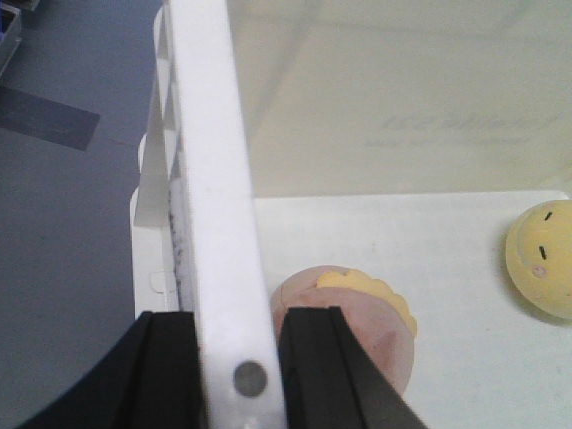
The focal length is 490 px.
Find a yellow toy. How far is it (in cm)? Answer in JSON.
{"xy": [539, 237], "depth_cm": 34.0}
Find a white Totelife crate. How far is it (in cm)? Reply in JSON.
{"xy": [408, 122], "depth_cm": 29.4}
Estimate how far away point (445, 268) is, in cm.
36.3
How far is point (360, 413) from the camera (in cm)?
7.5
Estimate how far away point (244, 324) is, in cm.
9.4
